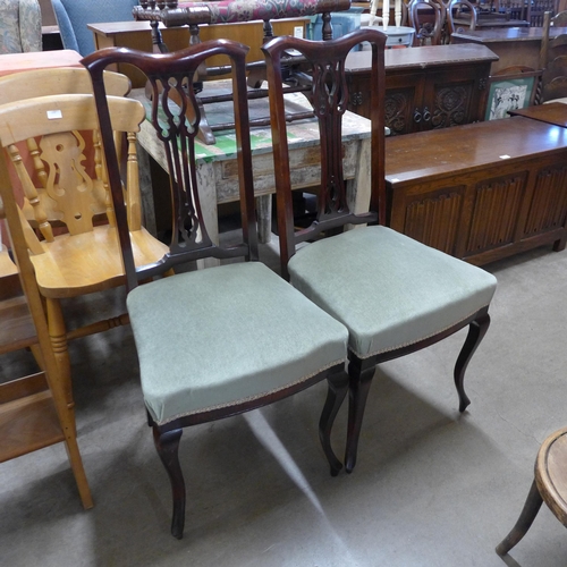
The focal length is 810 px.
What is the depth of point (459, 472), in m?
1.888
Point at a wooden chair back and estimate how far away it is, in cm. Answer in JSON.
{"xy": [330, 133], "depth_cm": 193.0}
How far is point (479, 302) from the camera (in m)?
1.833
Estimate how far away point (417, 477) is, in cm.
187.2
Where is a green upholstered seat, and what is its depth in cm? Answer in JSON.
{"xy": [227, 339], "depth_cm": 163.2}
